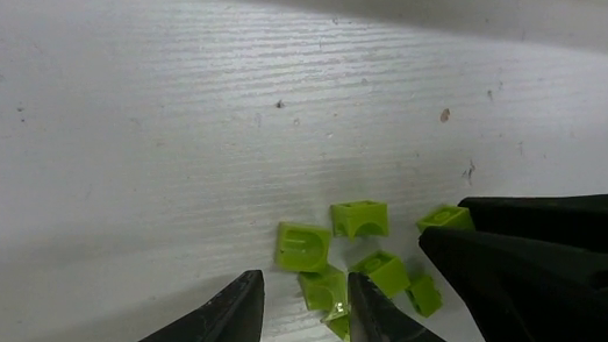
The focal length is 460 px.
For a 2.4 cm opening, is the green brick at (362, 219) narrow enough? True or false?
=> True
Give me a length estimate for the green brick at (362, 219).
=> Taking its longest dimension, the green brick at (362, 219) measures about 2.0 cm.
